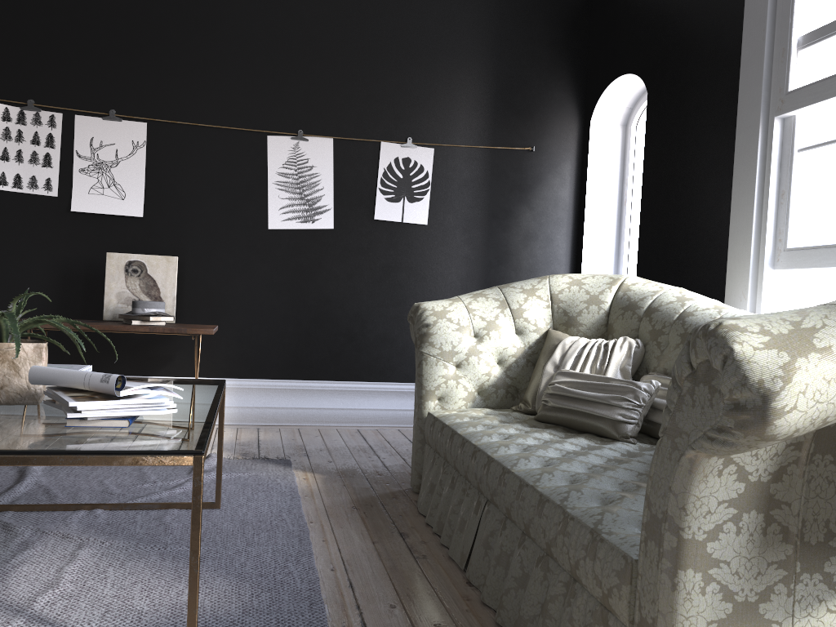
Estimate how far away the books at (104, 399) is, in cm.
203.9
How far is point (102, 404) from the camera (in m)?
2.062
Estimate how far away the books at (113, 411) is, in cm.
205.3
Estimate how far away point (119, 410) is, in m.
2.087
